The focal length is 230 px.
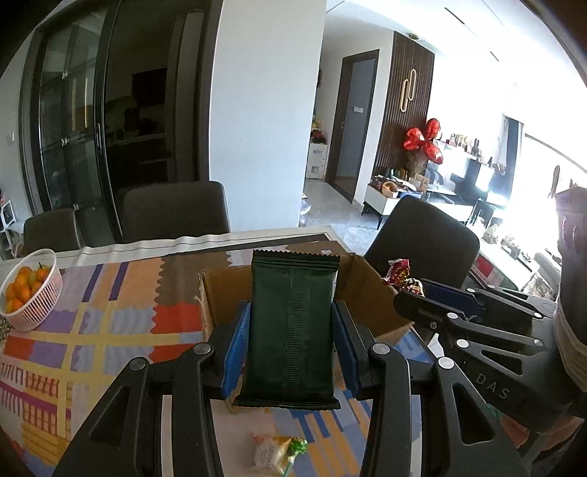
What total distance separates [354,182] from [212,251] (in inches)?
107.31

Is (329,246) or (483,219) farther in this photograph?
(483,219)

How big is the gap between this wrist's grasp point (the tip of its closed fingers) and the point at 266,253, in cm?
3.5

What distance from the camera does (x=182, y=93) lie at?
39.36 inches

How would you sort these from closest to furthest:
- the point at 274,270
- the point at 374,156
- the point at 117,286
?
the point at 274,270 → the point at 117,286 → the point at 374,156

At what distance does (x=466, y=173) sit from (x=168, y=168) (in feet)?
12.943

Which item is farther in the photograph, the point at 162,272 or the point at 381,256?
the point at 381,256

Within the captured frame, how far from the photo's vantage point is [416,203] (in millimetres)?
717

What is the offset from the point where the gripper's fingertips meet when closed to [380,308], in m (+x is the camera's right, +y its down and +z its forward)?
(0.126, 0.048, 0.162)

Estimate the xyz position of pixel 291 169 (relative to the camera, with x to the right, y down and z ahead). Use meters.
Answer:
(0.007, -0.497, 1.343)

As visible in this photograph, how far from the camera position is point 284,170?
1.327 metres

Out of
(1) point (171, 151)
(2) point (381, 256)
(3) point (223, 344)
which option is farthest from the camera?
(1) point (171, 151)

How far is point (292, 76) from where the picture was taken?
0.993 metres

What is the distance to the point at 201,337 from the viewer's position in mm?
345

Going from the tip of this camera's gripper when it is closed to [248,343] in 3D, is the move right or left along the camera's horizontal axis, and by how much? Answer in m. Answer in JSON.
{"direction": "left", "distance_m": 0.021}

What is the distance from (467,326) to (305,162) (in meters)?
1.382

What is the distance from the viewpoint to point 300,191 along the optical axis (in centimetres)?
144.8

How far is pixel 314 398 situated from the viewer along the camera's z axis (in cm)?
9.3

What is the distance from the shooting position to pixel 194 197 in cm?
65.8

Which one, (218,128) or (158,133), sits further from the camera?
(158,133)

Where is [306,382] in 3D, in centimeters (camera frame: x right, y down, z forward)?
(0.8, 6.5, 9.7)

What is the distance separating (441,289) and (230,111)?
1.254 m

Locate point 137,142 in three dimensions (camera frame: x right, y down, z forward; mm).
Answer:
(-2142, -1492, 2344)

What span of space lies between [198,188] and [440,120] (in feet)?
9.796

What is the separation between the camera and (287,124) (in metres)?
1.164

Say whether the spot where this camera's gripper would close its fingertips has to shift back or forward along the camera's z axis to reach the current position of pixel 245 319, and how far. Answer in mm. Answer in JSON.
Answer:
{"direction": "back", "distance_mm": 27}

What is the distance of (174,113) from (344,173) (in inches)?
108.75
